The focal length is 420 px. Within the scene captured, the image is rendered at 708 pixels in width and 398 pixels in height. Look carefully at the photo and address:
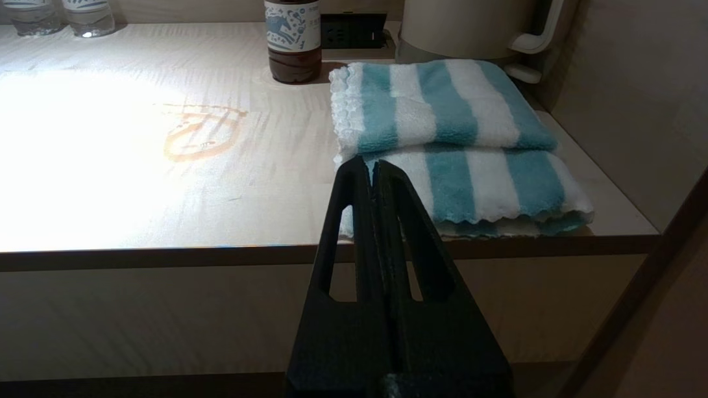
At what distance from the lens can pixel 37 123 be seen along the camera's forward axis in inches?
16.45

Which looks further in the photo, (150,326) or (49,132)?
(49,132)

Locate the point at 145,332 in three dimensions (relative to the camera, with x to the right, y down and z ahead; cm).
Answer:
(-17.3, 11.0, 33.8)

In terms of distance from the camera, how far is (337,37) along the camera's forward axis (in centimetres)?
60.4

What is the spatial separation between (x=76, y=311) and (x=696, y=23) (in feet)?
1.59

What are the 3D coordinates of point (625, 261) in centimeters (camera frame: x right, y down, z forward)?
(20.8, 4.8, 32.7)

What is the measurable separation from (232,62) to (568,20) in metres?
0.40

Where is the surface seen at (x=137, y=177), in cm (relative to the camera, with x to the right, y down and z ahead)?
(-18.6, -1.8, 35.0)

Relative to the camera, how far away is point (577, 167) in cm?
37.9

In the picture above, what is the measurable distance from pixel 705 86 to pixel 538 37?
171 millimetres

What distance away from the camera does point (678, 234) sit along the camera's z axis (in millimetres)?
307

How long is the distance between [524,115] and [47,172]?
1.324 ft

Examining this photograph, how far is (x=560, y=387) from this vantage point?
450 mm

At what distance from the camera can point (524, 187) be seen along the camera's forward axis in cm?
30.3

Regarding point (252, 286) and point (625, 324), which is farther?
point (625, 324)

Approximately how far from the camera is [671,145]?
30.1 cm

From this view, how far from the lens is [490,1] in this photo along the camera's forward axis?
1.339 ft

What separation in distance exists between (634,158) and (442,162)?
16.0 cm

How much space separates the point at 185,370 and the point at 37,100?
1.142ft

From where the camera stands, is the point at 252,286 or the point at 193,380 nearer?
the point at 252,286

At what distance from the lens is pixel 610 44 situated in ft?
1.16
